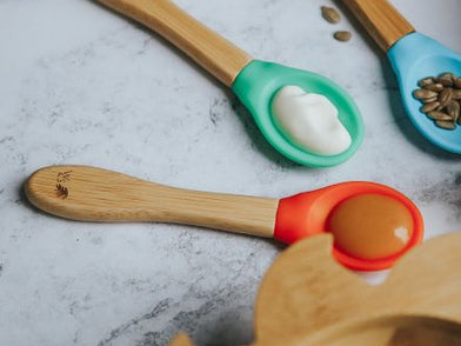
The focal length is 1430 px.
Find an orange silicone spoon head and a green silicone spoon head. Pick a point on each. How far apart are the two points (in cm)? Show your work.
Orange silicone spoon head: pixel (323, 211), depth ≈ 47.9 cm
Green silicone spoon head: pixel (279, 78), depth ≈ 50.1 cm
Offset across the image ≈ 4.8 cm
Depth offset = 50.1 - 47.9 = 2.2 cm
Total distance = sqrt(offset across the image^2 + depth offset^2) = sqrt(4.8^2 + 2.2^2) = 5.3 cm
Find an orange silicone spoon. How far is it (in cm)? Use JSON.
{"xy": [213, 207], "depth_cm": 47.4}
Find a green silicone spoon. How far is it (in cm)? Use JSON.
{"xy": [204, 45], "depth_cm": 50.3}
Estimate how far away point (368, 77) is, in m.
0.513
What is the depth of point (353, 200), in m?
0.477
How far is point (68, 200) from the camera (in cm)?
47.5
